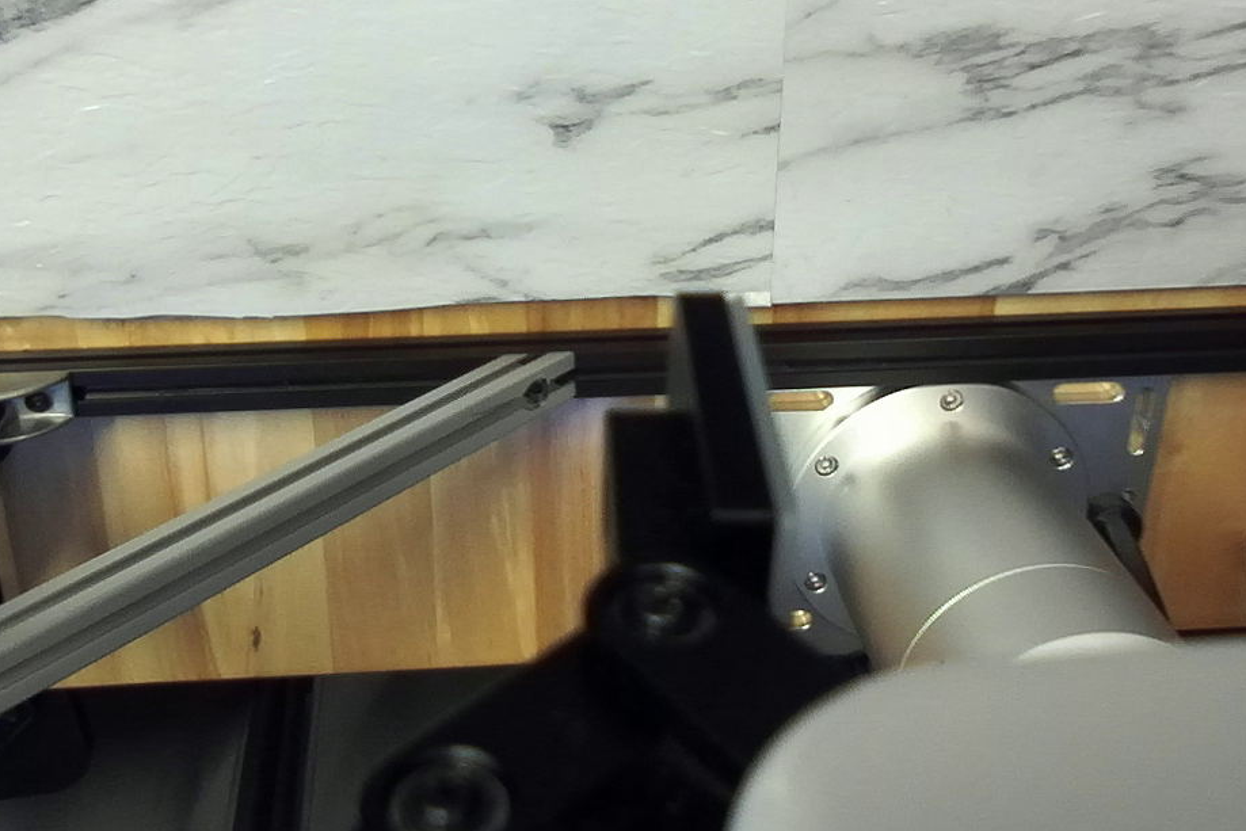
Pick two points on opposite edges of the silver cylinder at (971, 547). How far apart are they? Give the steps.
Real size ≈ 8.9 cm
Edges: (851, 611), (1070, 496)
Apparent size = √((1070 - 851)² + (611 - 496)²) = 247 px
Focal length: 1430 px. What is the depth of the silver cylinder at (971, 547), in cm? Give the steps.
Distance = focal length · real size / apparent size = 1430 · 8.9 / 247 = 51.5 cm
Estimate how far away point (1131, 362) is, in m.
0.563
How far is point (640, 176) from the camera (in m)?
0.527
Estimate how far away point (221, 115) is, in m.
0.506
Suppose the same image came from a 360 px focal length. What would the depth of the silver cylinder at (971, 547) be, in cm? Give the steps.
Distance = focal length · real size / apparent size = 360 · 8.9 / 247 = 13.0 cm
